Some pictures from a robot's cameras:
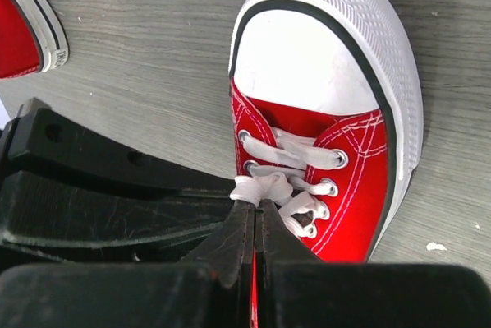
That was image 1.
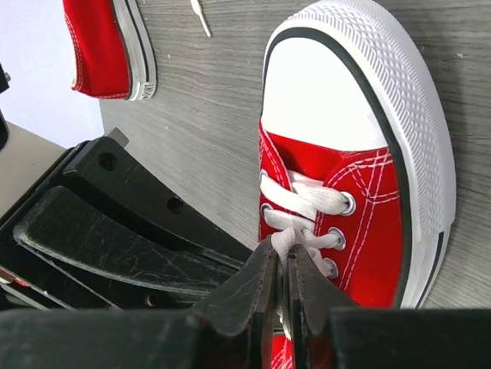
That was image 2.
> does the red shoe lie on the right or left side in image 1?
Right.
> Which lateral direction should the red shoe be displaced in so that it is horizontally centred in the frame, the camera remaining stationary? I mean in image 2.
Left.
